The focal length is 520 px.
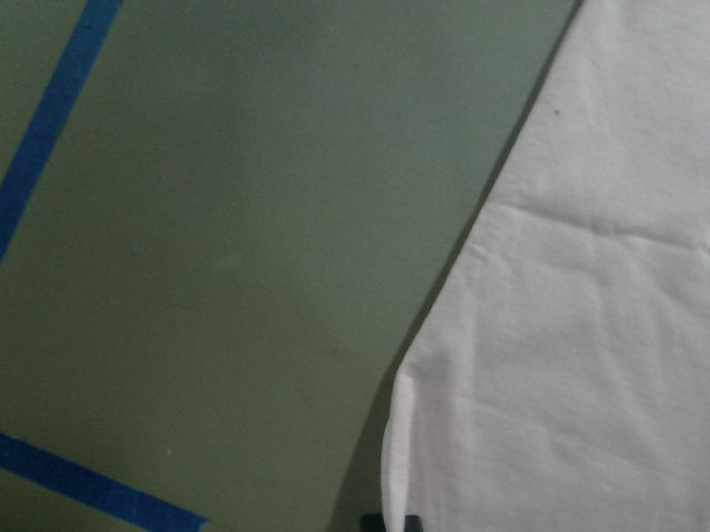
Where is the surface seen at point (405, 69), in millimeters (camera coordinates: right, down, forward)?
(16, -63, 161)

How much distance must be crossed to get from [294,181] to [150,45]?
0.062 meters

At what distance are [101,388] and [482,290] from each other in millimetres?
120

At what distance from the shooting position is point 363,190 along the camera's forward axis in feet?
0.524

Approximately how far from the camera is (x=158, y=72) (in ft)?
0.525

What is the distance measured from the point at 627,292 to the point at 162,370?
0.475 feet

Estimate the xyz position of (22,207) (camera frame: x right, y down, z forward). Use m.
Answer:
(-0.102, -0.019, 0.158)

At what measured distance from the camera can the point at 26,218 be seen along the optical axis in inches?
6.20

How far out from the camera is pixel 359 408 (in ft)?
0.515

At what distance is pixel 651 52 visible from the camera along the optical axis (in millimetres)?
163

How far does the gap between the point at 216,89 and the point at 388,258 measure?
7.5 centimetres

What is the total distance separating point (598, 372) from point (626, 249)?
0.128 ft

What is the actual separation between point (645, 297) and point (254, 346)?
12.1cm

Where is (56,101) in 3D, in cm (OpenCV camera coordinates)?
(-9.3, -5.2, 15.9)

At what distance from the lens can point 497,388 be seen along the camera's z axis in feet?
0.518

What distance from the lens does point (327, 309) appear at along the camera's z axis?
15.8 cm

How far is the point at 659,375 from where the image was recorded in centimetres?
15.9

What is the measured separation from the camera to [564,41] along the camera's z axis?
0.163 meters
